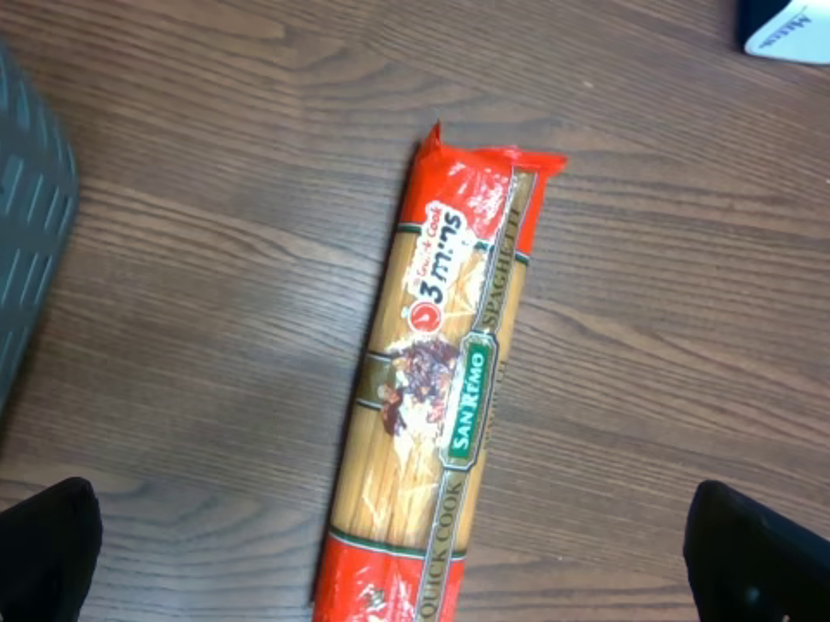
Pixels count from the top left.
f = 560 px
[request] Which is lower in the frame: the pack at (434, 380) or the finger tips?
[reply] the finger tips
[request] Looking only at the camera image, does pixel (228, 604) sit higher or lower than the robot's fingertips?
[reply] lower
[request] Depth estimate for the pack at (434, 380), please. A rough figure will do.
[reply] 32 cm
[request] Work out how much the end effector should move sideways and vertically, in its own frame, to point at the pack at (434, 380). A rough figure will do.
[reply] right 3 cm, then down 10 cm
